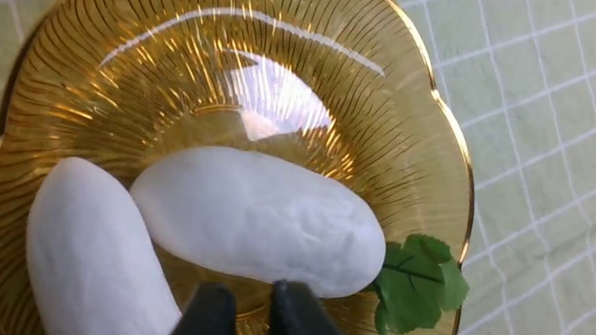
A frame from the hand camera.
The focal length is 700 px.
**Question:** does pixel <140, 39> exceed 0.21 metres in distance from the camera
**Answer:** Yes.

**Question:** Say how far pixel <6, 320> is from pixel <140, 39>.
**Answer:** Roughly 0.126 metres.

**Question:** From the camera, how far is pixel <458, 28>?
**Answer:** Roughly 0.440 metres.

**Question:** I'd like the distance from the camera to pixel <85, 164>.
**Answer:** Roughly 0.259 metres.

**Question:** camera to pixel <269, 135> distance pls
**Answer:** Roughly 0.350 metres.

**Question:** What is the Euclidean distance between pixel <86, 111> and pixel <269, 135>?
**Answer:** Roughly 0.100 metres.

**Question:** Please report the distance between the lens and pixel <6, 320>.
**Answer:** Roughly 0.238 metres.

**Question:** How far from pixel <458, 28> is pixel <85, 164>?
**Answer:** Roughly 0.269 metres.

